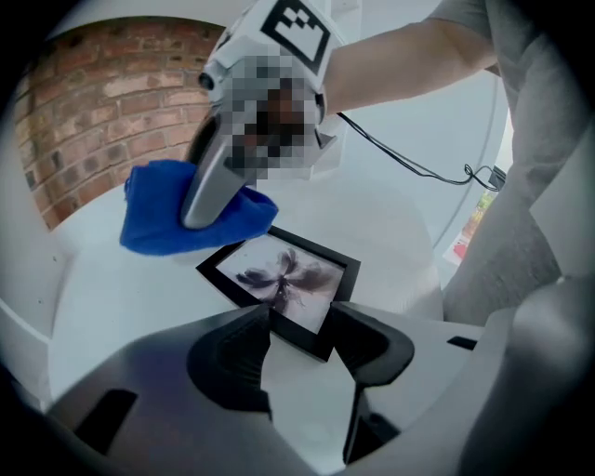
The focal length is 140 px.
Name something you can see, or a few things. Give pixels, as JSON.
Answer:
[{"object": "brick wall", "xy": [84, 122]}]

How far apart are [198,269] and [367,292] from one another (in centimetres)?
18.2

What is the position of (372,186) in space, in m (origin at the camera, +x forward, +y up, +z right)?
(0.440, 0.173, 0.258)

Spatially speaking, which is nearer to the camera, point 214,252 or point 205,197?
point 205,197

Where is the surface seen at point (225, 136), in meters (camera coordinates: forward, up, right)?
(0.082, 0.072, -0.053)

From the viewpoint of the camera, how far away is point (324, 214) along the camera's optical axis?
25.5cm

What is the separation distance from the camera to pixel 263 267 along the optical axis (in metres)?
0.146

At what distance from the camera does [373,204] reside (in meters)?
0.313

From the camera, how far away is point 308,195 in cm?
32.0

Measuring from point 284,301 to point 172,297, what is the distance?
0.119m

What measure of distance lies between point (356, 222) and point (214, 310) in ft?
0.791

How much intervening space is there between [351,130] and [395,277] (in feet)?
2.091

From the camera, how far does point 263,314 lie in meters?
0.060

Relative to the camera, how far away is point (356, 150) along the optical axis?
0.544 meters

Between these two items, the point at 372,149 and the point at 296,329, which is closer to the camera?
the point at 296,329

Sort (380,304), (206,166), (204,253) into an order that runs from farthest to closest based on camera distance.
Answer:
(204,253) > (380,304) > (206,166)

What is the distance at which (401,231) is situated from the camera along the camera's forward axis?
226mm

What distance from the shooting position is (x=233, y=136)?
0.082m
